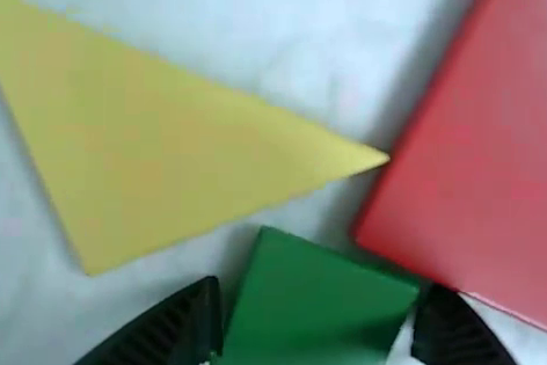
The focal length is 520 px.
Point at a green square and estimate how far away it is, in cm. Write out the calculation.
Position in the image: (310, 340)
Endpoints: (235, 299), (387, 355)
Span in the image = sqrt((387 - 235)^2 + (355 - 299)^2) = 162 px
Actual span: about 3.5 cm
Distance = focal length * actual span / span in the image = 520 * 3.5 / 162 = 11.2 cm
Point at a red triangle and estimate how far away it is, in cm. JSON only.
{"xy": [500, 160], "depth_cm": 11.4}
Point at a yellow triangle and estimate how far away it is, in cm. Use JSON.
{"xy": [152, 160], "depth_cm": 12.2}
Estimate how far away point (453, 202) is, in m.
0.116
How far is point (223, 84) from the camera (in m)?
0.122
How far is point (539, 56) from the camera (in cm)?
10.9
